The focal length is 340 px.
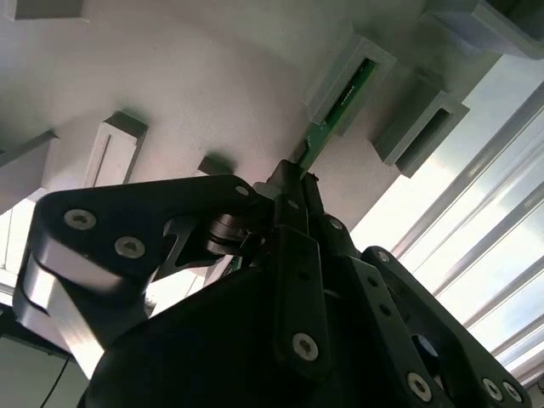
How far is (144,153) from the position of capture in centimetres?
16.8

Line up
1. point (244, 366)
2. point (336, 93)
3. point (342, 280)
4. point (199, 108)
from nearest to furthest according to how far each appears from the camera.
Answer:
point (244, 366)
point (342, 280)
point (336, 93)
point (199, 108)

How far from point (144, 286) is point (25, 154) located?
4.75 inches

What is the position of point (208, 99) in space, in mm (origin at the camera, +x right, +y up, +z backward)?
(-28, 47, -153)

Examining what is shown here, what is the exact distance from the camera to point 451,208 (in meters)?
0.185

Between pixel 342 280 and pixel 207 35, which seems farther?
pixel 207 35

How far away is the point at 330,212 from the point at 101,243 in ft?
0.426

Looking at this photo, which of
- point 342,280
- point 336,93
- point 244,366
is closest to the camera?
point 244,366

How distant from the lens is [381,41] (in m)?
0.138

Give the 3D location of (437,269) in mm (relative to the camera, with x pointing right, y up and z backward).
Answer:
(103, -42, -207)

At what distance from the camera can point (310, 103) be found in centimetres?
14.8

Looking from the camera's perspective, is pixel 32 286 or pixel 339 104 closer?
pixel 32 286

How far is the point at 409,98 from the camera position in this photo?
0.147m

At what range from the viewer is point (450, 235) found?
194 mm

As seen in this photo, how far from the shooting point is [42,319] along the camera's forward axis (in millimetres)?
79

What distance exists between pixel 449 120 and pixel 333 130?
0.045 metres

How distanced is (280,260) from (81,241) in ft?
0.150

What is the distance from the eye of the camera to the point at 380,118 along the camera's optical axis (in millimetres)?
154

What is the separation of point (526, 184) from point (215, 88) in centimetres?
16.6

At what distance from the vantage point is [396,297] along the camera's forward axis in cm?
11.1

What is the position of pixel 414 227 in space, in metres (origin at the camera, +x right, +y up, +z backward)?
(0.082, -0.015, -0.193)

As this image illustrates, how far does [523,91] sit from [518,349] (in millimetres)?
193

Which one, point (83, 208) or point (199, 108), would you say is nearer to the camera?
point (83, 208)
